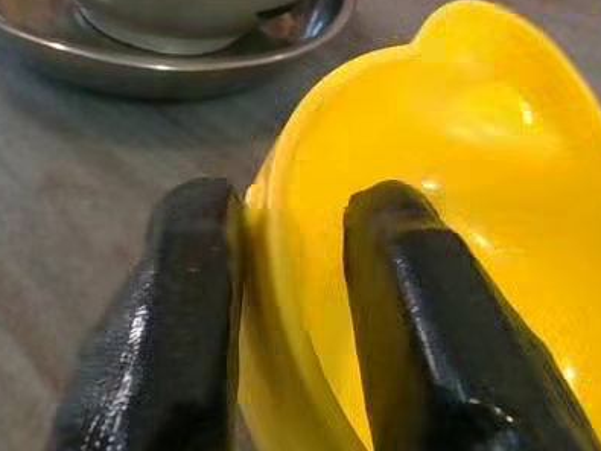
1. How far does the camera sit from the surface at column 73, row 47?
194 mm, roughly.
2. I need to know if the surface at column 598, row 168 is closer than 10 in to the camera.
Yes.
